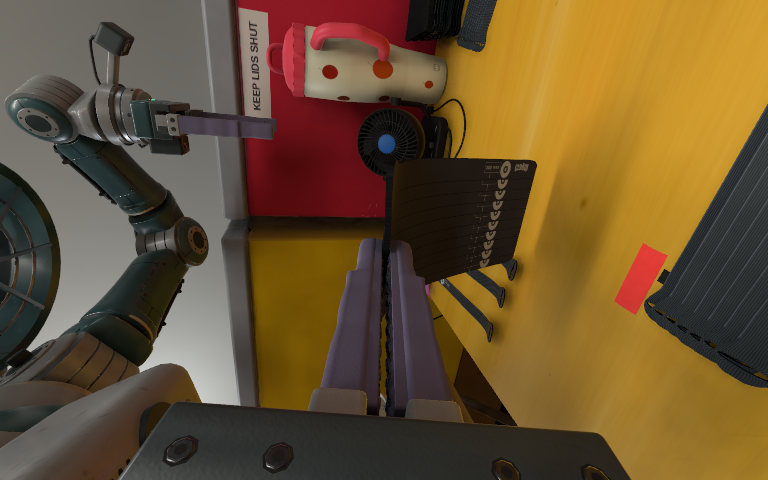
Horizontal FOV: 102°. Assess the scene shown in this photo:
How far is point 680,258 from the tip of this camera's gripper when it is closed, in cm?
19.3

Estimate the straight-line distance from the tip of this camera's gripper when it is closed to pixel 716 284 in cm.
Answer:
19.5

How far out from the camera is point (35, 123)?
337 millimetres

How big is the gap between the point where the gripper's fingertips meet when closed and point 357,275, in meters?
0.045

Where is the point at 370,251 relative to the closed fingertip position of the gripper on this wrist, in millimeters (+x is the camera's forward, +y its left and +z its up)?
(-21, 7, 2)

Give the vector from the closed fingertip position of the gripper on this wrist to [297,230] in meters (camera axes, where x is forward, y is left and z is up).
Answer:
(0.504, 0.185, 0.028)

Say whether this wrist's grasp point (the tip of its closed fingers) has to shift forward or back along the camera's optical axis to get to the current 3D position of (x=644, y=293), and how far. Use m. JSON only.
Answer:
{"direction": "forward", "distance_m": 0.056}

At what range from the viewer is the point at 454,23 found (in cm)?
46.8

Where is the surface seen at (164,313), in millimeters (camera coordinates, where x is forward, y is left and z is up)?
(442, 309, -103)

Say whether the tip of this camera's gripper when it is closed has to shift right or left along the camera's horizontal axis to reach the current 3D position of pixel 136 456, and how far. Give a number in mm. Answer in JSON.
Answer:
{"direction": "left", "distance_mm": 38}

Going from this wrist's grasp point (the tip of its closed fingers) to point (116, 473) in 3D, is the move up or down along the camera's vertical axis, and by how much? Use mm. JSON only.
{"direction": "down", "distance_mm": 83}

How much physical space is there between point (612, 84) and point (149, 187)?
551 mm

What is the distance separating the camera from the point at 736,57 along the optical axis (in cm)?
17.7

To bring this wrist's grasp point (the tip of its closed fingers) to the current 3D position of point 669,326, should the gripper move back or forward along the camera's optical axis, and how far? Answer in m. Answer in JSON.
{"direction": "forward", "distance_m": 0.037}

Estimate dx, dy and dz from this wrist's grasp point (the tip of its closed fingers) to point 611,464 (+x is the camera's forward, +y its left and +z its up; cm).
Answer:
(-11.4, -3.9, -3.1)

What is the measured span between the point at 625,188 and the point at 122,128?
0.503m

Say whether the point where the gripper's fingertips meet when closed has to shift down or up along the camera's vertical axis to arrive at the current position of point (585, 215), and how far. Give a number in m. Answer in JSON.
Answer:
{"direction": "up", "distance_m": 0.028}

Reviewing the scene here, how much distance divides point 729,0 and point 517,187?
15.3 cm

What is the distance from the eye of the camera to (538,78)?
320 mm

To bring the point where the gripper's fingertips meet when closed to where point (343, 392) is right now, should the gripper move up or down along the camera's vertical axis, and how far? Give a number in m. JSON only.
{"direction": "down", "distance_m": 0.027}
